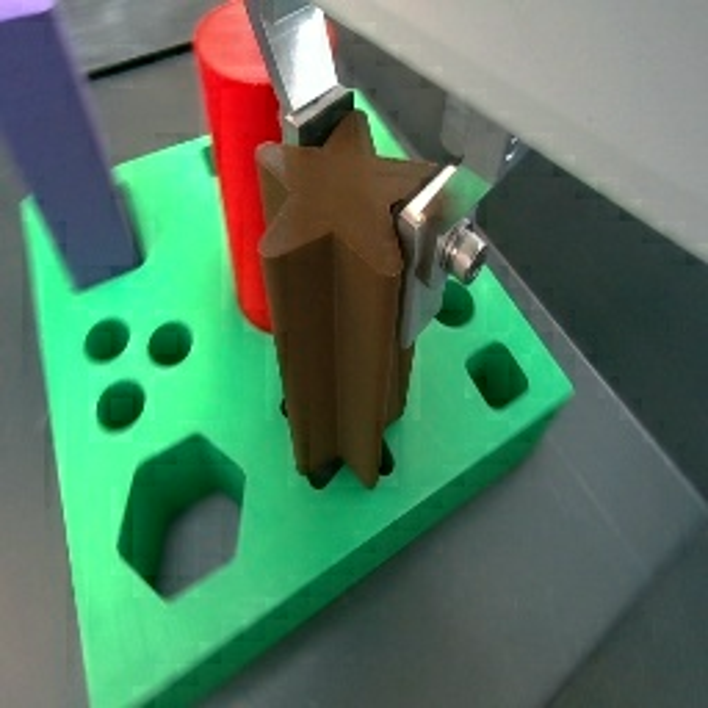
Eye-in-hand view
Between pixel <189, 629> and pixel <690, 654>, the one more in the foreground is pixel <189, 629>.
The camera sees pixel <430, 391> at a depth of 211 mm.
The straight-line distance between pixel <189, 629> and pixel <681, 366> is 269 mm.
